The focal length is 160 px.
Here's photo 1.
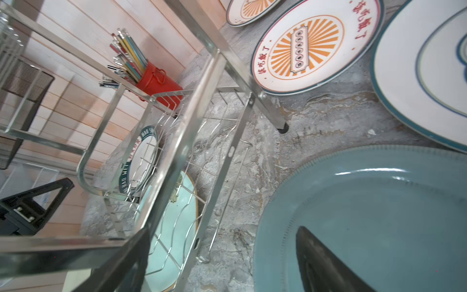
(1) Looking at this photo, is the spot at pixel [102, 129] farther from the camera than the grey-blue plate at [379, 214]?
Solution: Yes
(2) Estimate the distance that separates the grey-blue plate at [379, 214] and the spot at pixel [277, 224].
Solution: 8.8 cm
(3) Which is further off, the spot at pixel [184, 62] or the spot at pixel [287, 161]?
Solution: The spot at pixel [184, 62]
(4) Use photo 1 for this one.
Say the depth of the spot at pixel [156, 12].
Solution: 44.5 cm
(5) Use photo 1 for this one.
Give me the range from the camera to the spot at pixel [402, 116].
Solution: 14.4 cm
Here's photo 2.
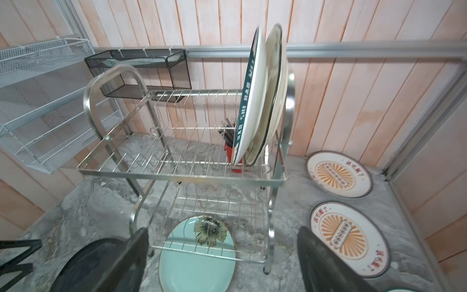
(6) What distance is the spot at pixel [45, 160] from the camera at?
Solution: 51.5 cm
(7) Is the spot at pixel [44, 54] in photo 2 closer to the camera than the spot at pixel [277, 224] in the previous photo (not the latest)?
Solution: No
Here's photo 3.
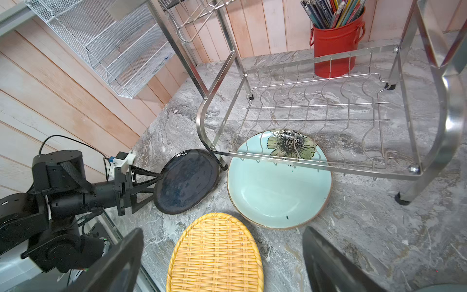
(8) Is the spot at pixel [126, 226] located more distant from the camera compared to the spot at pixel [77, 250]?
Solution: Yes
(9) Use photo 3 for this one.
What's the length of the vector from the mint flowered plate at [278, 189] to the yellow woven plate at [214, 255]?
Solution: 16.3 cm
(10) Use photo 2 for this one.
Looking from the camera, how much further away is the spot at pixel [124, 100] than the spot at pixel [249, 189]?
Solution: 23.6 cm
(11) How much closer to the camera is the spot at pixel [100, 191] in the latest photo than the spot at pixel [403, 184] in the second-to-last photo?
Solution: 19.2 cm
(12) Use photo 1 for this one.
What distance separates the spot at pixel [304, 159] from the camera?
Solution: 20.5 cm
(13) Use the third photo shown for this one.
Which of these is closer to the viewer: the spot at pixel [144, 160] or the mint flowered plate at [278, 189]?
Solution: The mint flowered plate at [278, 189]
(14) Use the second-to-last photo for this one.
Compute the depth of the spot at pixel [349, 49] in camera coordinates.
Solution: 42.4 cm
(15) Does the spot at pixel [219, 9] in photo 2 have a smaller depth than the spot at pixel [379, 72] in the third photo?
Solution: No
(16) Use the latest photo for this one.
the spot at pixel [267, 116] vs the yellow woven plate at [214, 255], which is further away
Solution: The spot at pixel [267, 116]
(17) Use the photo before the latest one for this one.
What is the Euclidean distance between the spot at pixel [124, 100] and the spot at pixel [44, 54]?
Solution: 33.4 cm
